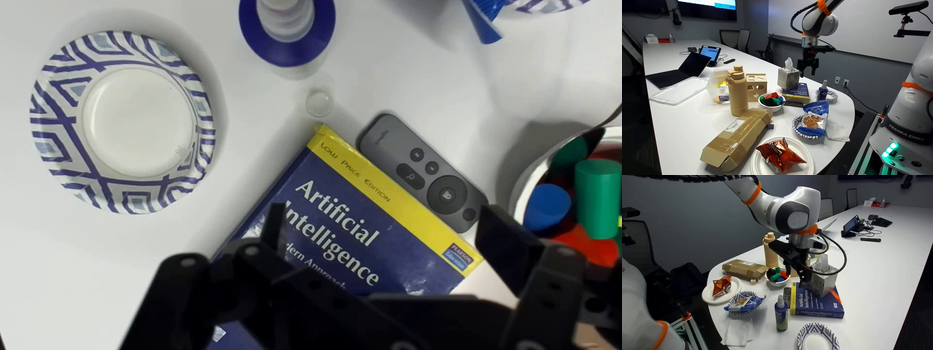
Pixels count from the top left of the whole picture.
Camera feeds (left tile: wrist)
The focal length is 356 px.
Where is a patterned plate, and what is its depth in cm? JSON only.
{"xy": [122, 186], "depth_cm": 32.0}
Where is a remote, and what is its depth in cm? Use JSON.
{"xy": [423, 171], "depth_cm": 33.4}
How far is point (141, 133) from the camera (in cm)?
32.6
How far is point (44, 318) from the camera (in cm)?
36.8
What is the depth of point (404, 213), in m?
0.302
